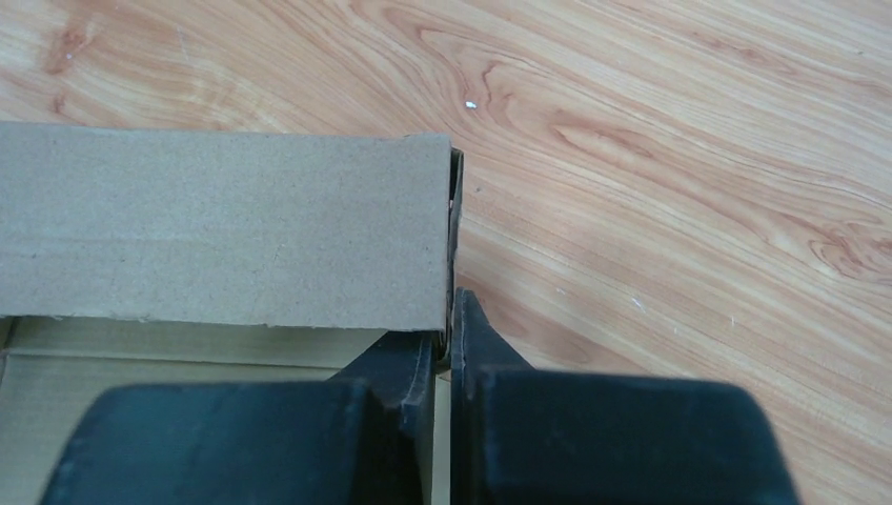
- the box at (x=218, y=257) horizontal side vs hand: Left
